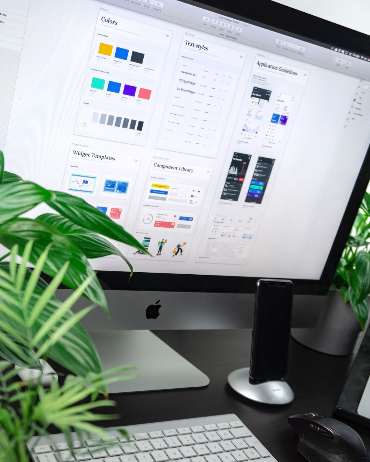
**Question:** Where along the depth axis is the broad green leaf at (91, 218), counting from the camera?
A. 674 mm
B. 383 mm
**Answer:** A. 674 mm

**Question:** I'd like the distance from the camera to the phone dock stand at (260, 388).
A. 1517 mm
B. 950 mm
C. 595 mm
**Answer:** B. 950 mm

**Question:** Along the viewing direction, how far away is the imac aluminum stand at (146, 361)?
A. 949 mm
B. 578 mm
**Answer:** A. 949 mm

